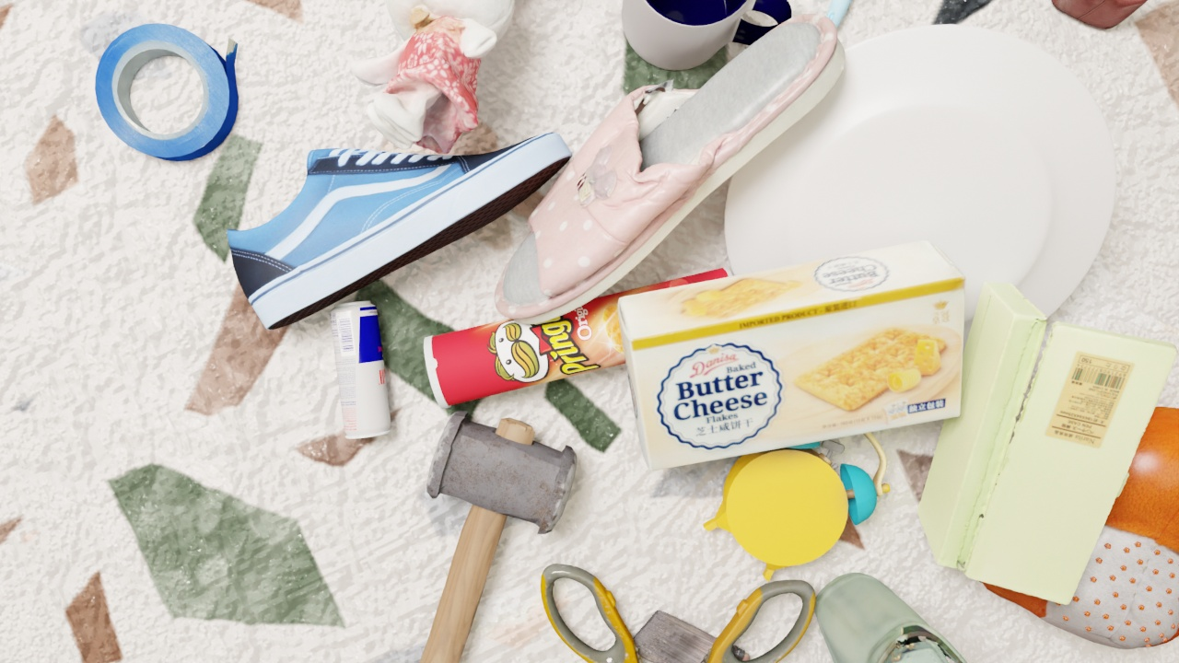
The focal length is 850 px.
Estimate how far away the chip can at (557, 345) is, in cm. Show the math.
Edges: (423, 347), (726, 276)
Actual span parallel to the image plane ~ 21.6 cm
Span in pixels = sqrt((726 - 423)**2 + (347 - 276)**2) = 311 px
Depth = focal length * actual span / span in pixels = 850 * 21.6 / 311 = 59.0 cm
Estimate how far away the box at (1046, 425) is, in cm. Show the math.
Edges: (1078, 327), (983, 583)
Actual span parallel to the image plane ~ 17.4 cm
Span in pixels = sqrt((1078 - 983)**2 + (583 - 327)**2) = 273 px
Depth = focal length * actual span / span in pixels = 850 * 17.4 / 273 = 54.2 cm
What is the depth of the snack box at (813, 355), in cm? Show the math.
Edges: (629, 386), (964, 324)
Actual span parallel to the image plane ~ 21.9 cm
Span in pixels = sqrt((964 - 629)**2 + (386 - 324)**2) = 341 px
Depth = focal length * actual span / span in pixels = 850 * 21.9 / 341 = 54.6 cm
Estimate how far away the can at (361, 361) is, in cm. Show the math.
Edges: (353, 301), (368, 438)
Actual span parallel to the image plane ~ 9.7 cm
Span in pixels = sqrt((368 - 353)**2 + (438 - 301)**2) = 138 px
Depth = focal length * actual span / span in pixels = 850 * 9.7 / 138 = 59.7 cm
